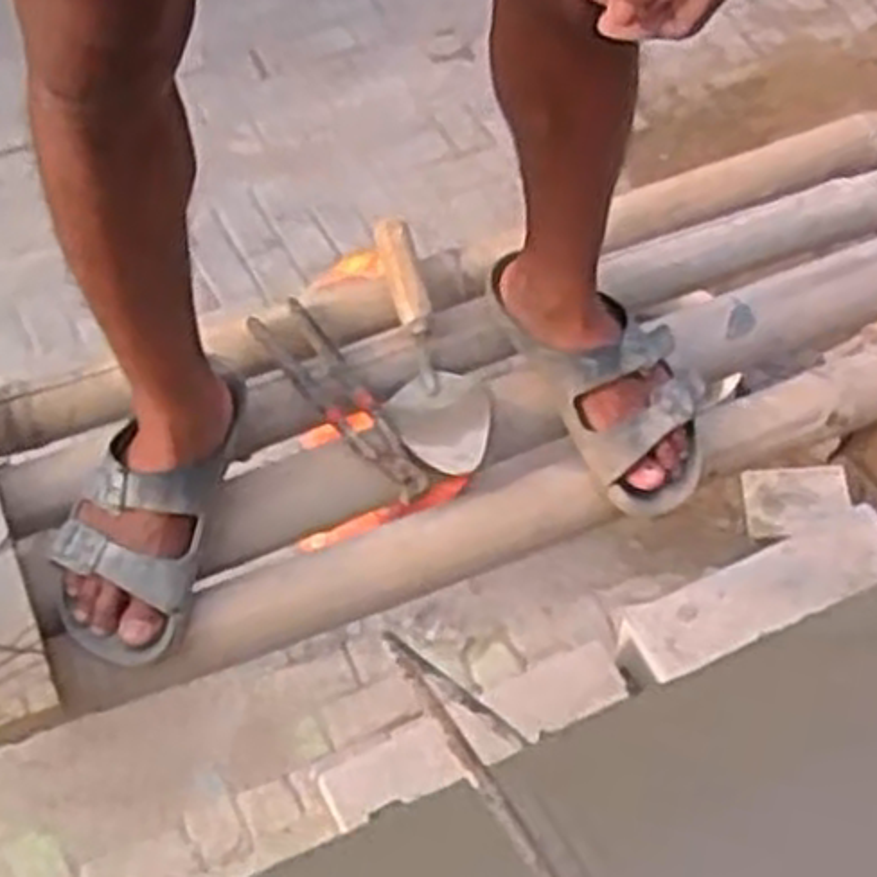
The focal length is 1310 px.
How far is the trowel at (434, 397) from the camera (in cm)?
114.9
